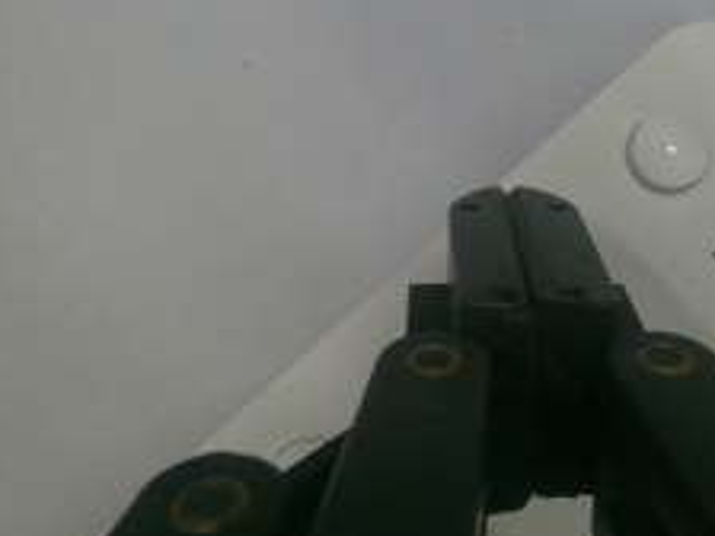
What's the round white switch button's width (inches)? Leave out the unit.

0.6

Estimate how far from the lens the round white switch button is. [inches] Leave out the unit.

5.0

